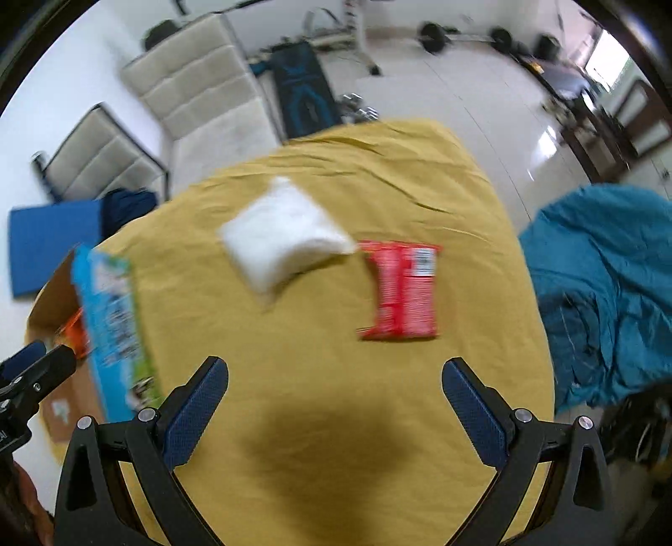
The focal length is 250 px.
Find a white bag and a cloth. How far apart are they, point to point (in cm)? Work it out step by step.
White bag: at (279, 237), depth ≈ 25.8 cm
Cloth: at (336, 370), depth ≈ 25.9 cm
Offset in the image plane ≈ 15.2 cm
Depth offset = 25.9 - 25.8 = 0.1 cm
Total distance = √(offset in the image plane² + depth offset²) = √(15.2² + 0.1²) = 15.2 cm
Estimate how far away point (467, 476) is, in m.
0.217
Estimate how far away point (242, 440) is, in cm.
25.6
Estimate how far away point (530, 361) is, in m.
0.228
